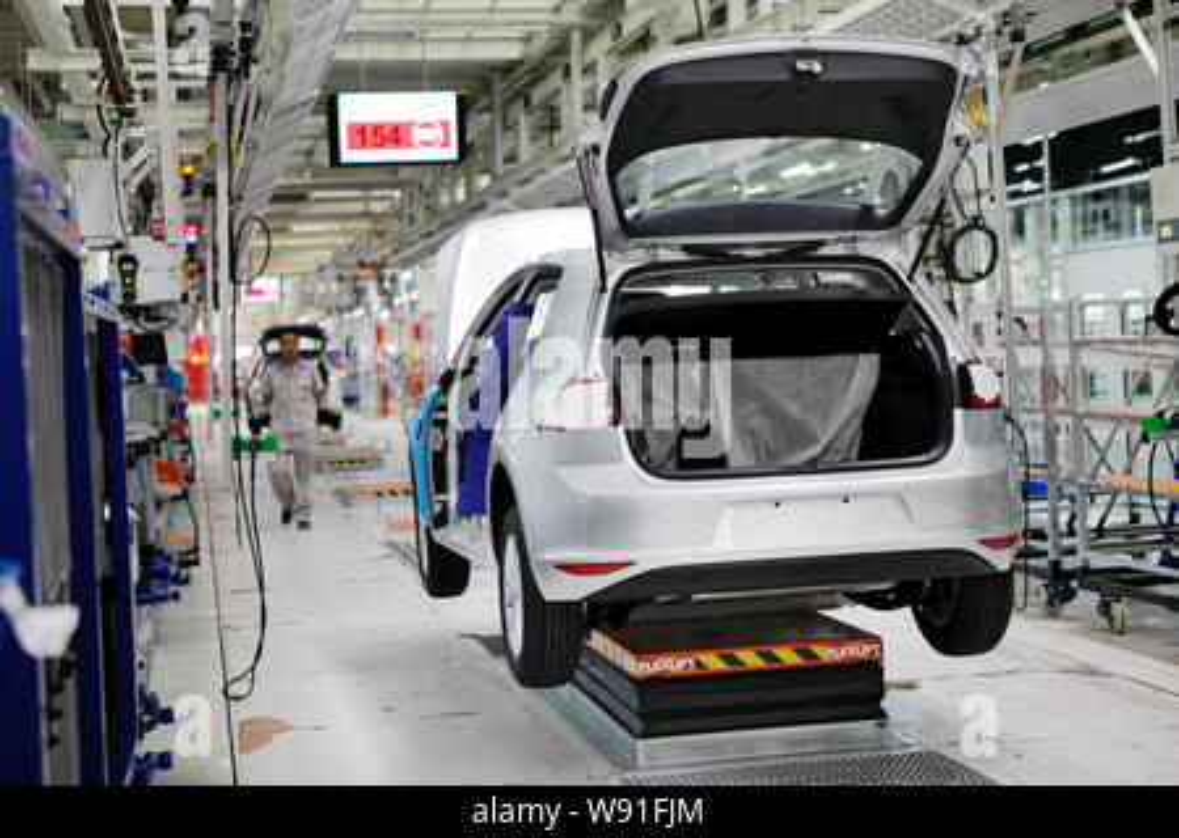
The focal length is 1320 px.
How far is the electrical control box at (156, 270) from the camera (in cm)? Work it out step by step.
Edges: (149, 235), (149, 305)
Actual size ≈ 30.5 cm
Size in the image = 305 - 235 = 70 px
Distance = focal length × actual size / size in the image = 1320 × 30.5 / 70 = 575.1 cm
